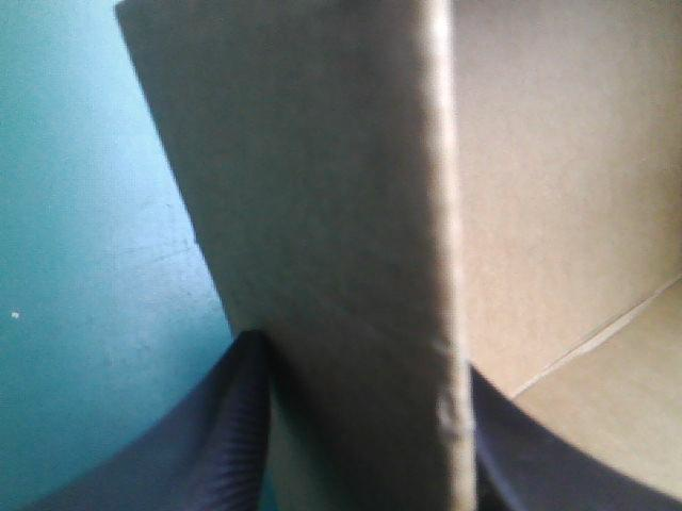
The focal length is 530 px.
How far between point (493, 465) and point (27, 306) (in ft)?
1.005

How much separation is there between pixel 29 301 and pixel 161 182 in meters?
0.104

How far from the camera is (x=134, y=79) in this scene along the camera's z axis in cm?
36.7

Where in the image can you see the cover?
(309,213)

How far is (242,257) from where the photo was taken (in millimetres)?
109

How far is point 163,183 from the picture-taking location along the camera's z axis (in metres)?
0.350

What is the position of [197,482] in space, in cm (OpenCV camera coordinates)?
(-1.7, 3.1, 6.4)

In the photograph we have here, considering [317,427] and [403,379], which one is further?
[317,427]

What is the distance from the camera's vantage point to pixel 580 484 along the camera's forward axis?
62mm

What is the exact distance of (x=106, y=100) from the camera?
35.6 centimetres

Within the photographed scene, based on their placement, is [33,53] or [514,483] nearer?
[514,483]

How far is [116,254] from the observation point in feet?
1.073

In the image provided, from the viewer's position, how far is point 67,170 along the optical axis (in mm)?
333

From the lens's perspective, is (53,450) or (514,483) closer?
(514,483)

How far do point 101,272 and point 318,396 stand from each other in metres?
0.258

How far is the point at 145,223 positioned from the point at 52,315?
75mm

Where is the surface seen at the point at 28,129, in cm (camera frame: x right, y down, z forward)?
(-19.3, -6.3, 33.3)

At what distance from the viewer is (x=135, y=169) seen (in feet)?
1.137
